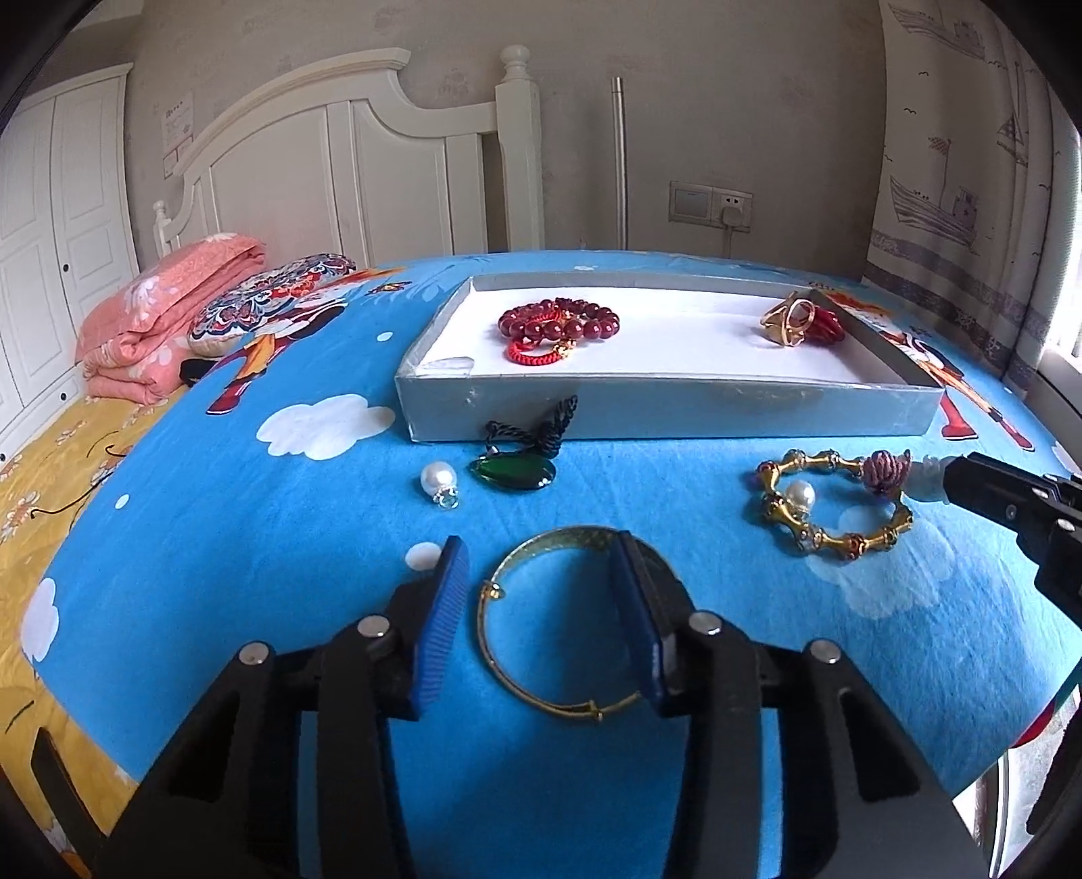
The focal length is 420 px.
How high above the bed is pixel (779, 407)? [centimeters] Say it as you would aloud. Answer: two centimetres
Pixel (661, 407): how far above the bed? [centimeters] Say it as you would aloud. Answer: two centimetres
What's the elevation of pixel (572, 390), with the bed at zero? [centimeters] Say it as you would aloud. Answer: three centimetres
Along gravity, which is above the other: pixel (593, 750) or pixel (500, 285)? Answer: pixel (500, 285)
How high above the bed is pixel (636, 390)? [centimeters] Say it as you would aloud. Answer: three centimetres
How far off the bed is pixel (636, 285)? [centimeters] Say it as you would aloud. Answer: two centimetres
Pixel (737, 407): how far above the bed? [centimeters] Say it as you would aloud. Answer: two centimetres
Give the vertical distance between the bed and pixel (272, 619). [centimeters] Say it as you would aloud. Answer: zero centimetres
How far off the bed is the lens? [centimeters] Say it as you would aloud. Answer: eleven centimetres
